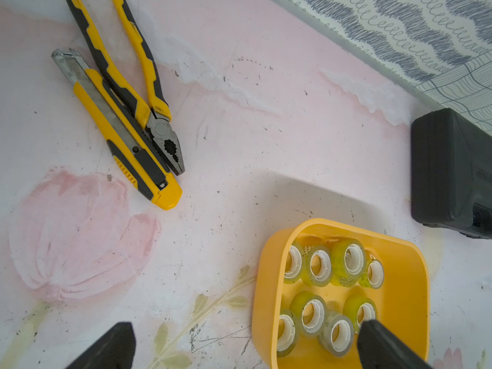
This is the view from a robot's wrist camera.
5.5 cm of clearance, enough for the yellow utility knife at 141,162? Yes.
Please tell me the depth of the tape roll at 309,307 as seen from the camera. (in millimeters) 308
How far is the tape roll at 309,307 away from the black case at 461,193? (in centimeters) 31.6
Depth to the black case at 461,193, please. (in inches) 15.4
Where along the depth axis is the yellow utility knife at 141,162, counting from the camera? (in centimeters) 22.0
